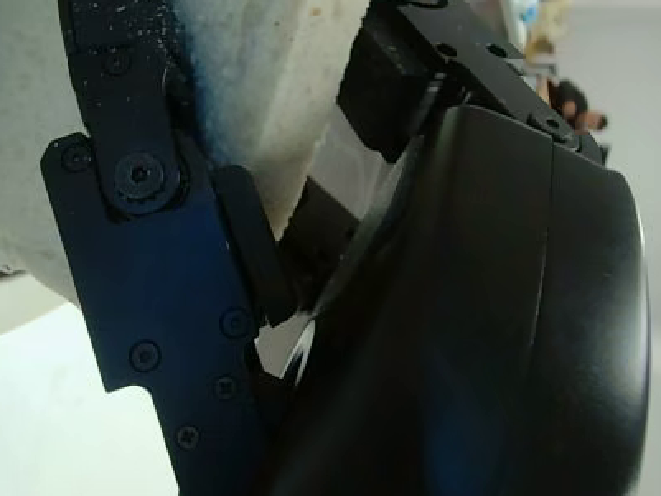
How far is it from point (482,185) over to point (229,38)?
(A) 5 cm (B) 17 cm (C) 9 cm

A

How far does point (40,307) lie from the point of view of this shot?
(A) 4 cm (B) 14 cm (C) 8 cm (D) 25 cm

B

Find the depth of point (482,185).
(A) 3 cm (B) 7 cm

B

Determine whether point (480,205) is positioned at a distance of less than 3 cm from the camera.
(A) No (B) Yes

A

